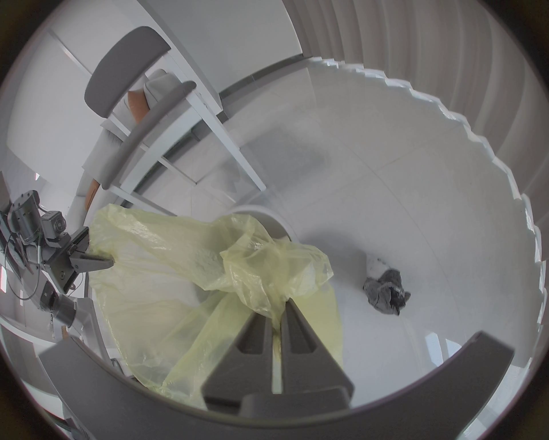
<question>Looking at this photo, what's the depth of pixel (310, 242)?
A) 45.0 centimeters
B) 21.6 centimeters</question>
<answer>A)</answer>
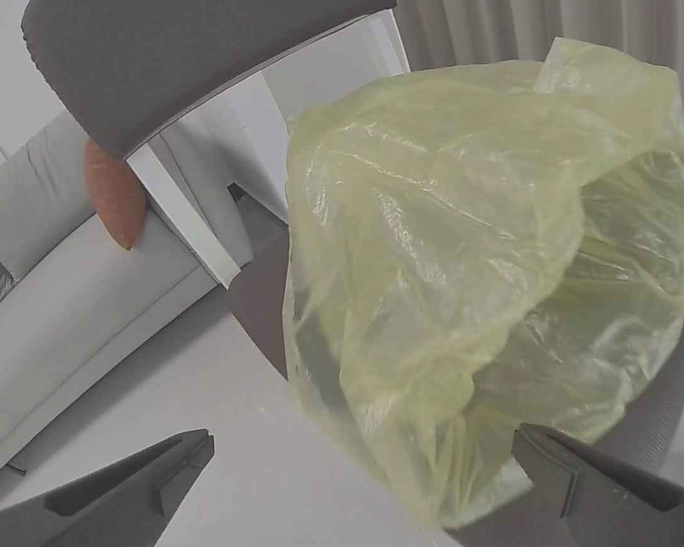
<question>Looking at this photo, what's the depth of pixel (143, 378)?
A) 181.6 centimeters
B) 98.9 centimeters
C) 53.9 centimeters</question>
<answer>B)</answer>
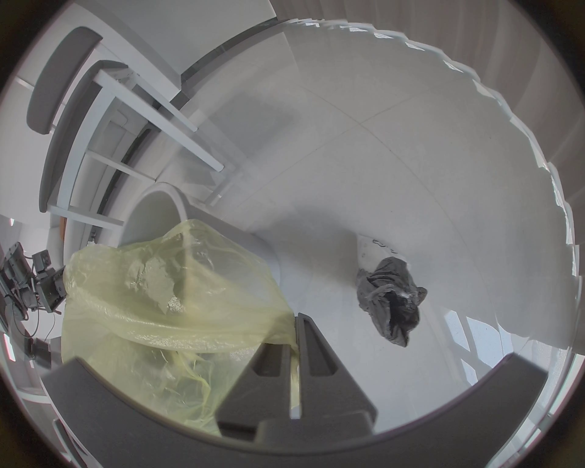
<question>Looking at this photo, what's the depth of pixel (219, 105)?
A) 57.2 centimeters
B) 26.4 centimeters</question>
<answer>A)</answer>
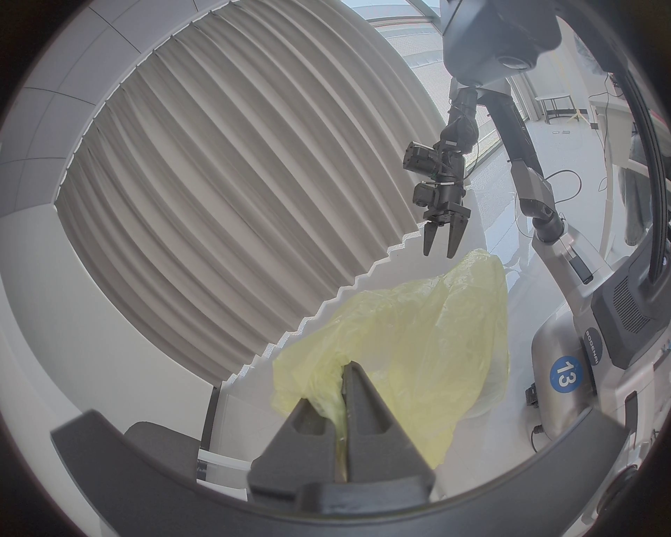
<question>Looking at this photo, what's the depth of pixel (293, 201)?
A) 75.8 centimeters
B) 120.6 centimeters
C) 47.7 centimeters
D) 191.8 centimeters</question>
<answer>B)</answer>
